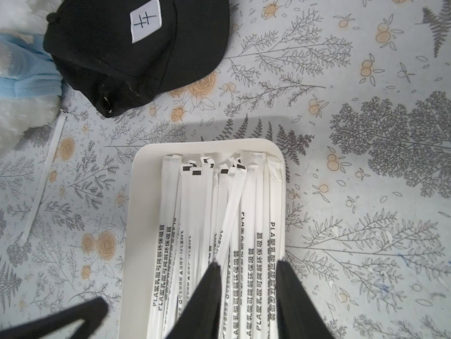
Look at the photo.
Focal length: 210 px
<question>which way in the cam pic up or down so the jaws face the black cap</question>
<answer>Up</answer>
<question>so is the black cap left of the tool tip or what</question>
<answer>Yes</answer>
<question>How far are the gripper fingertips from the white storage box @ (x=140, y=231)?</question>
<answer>212 mm</answer>
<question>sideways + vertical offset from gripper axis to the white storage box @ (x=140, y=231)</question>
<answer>136 mm left; 104 mm down</answer>
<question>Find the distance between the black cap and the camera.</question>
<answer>276 mm</answer>
